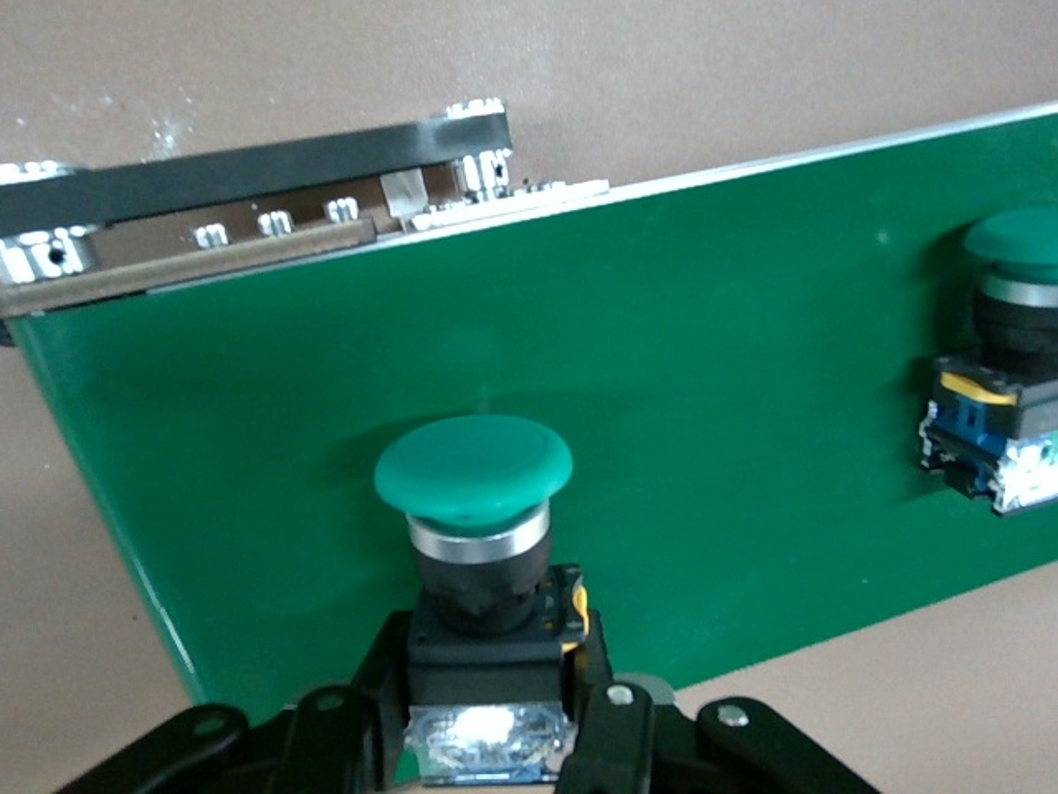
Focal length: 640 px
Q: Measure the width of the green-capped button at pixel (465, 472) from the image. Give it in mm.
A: about 38mm
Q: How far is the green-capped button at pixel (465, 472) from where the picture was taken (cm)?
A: about 12.3cm
